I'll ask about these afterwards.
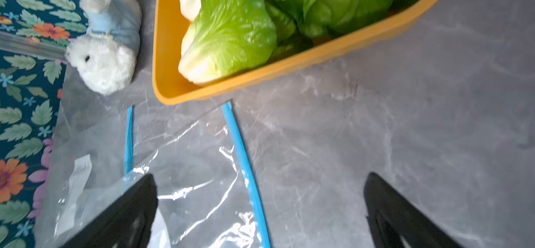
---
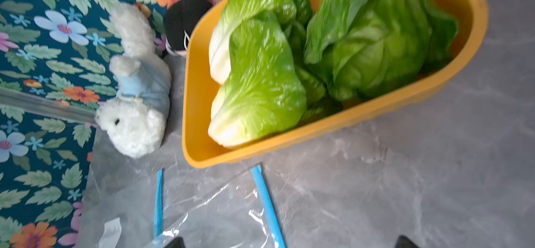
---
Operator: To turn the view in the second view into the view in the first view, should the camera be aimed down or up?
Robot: down
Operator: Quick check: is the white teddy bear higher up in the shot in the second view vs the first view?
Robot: no
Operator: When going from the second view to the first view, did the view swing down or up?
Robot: down
